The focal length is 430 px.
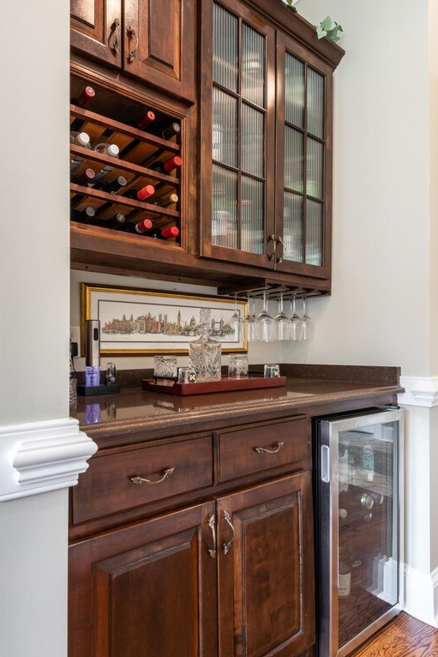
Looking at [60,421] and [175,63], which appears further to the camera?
[175,63]

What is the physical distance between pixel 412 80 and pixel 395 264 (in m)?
0.78

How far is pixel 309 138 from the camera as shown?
2.07 m

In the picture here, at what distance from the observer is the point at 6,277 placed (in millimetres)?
719

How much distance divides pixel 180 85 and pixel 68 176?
874 mm

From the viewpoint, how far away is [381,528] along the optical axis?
179 cm

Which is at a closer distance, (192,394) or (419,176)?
(192,394)

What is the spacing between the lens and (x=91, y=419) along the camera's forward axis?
3.20ft

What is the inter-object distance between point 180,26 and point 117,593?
1717 millimetres

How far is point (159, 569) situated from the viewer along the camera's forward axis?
1029 mm

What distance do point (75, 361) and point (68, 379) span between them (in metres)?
0.81

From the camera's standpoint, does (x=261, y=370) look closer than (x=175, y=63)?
No

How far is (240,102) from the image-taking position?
172cm

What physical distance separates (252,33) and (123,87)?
72 cm

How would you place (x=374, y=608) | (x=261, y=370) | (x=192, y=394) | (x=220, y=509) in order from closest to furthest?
1. (x=220, y=509)
2. (x=192, y=394)
3. (x=374, y=608)
4. (x=261, y=370)

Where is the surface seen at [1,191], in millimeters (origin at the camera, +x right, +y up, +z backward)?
(-362, 227, -715)

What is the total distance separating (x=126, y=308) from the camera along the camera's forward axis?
1730 millimetres

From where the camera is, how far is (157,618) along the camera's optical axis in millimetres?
1016

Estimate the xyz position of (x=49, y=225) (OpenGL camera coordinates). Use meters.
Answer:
(-0.30, 0.18, -0.77)

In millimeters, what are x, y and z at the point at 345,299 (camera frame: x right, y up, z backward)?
(612, 138, -2154)

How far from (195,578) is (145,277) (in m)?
1.12

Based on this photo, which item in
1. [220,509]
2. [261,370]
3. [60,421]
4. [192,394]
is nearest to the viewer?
[60,421]

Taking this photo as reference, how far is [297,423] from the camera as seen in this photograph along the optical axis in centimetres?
143
